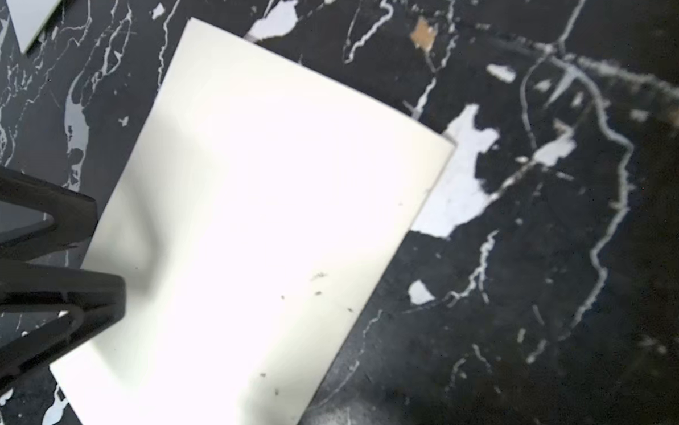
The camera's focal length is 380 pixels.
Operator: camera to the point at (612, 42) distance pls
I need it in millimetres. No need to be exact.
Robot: The depth is 97 mm.
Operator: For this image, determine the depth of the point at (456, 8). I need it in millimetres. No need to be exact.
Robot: Roughly 110 mm from the viewpoint.
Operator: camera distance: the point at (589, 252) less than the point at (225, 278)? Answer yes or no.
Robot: yes
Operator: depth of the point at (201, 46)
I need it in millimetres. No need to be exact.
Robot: The camera is 140 mm from the point at (201, 46).
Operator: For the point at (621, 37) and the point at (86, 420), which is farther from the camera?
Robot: My answer is the point at (86, 420).
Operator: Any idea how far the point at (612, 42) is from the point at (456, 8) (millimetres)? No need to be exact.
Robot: approx 37 mm
